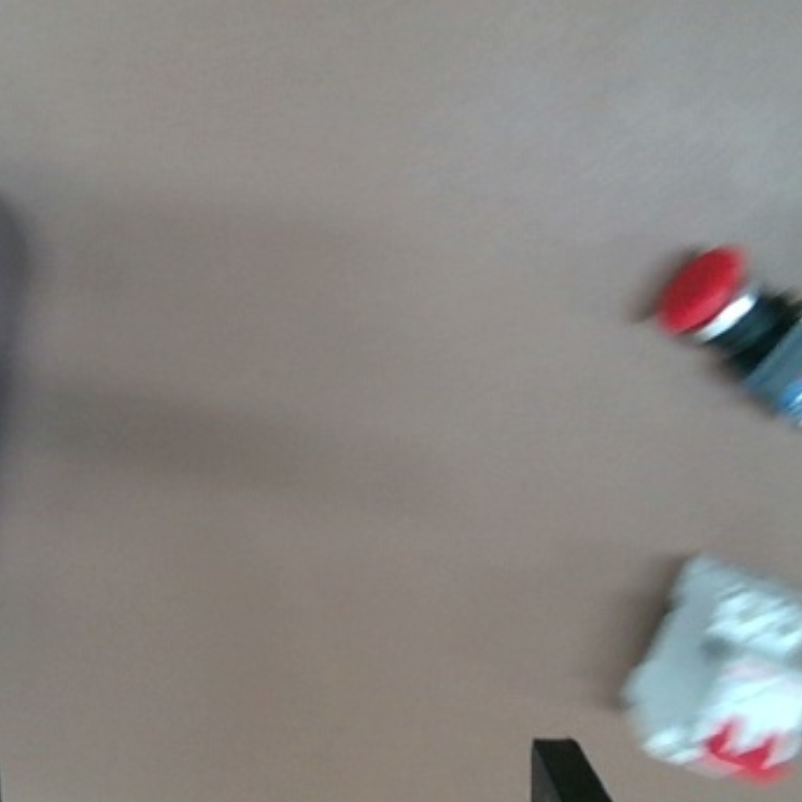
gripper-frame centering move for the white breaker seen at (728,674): 16.5 cm right, 5.3 cm down
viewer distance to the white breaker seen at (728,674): 33.9 cm
